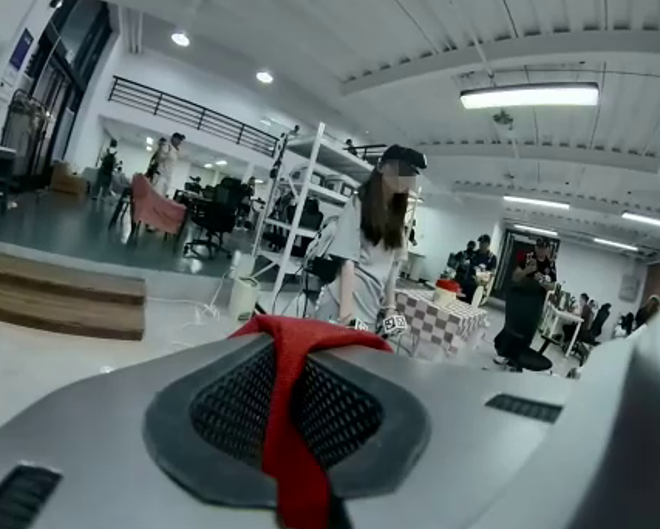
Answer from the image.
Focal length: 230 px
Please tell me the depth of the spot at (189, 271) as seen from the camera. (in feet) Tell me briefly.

Depth: 6.6 ft.

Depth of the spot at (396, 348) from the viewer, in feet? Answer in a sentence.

It's about 8.4 ft away.

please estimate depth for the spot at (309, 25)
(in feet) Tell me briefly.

Depth: 4.6 ft.

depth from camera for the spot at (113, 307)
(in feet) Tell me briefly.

Roughly 4.0 ft.

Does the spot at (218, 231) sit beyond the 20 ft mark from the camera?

no

